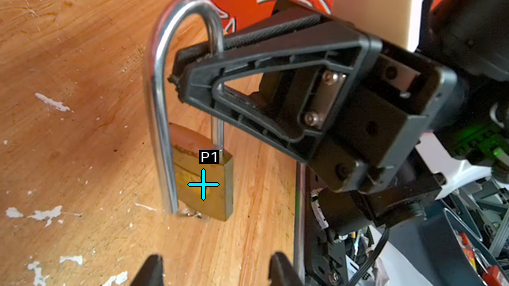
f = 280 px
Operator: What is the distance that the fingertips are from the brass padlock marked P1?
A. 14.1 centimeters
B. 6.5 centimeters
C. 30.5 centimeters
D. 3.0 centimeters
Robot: B
